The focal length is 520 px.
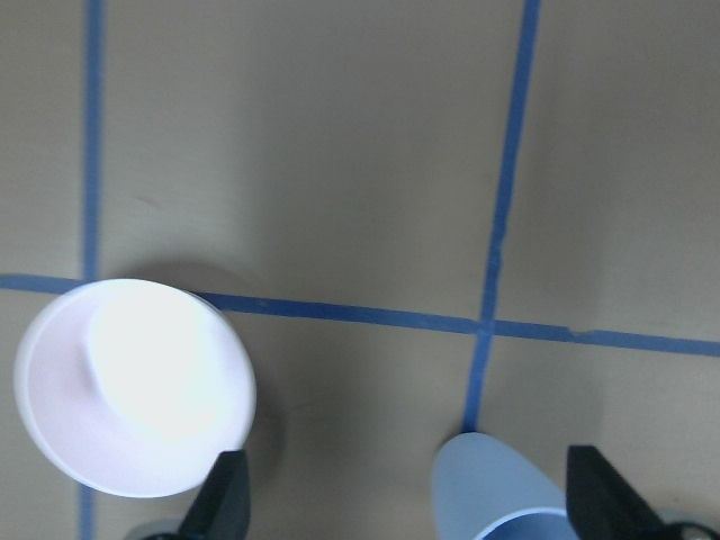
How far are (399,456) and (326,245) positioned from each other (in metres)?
0.160

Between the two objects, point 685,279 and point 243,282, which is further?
point 685,279

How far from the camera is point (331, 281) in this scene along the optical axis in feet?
1.149

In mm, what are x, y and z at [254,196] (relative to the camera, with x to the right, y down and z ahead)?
(-72, -47, 339)

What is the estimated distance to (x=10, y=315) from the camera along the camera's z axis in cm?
34.0

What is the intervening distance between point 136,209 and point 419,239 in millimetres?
185

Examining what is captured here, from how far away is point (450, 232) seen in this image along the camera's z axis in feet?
1.155

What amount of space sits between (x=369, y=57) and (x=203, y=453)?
0.913 feet

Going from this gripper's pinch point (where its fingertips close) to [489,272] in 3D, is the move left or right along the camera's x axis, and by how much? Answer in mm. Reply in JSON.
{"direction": "right", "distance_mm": 74}

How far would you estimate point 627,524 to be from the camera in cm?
11.2

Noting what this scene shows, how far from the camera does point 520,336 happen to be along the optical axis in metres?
0.367

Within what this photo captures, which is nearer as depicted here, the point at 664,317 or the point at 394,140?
the point at 394,140

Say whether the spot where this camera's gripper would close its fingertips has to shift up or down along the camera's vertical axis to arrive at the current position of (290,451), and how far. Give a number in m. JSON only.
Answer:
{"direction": "down", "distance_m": 0.070}

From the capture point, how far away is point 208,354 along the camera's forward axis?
350 millimetres

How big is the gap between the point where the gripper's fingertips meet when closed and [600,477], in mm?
57

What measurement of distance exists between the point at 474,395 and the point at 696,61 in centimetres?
27.2

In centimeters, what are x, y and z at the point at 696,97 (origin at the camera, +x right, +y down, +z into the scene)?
(22.4, -11.6, 35.0)

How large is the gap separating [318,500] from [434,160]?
25.2cm

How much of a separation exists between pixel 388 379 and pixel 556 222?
0.159m

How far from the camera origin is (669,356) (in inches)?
14.89

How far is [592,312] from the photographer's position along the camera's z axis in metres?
0.368

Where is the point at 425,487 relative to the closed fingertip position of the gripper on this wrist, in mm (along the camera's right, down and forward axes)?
(33, 101, 219)

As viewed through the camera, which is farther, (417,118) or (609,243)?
(609,243)

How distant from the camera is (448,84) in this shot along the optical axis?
0.337m

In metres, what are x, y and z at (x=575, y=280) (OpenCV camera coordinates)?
(0.147, 0.008, 0.364)
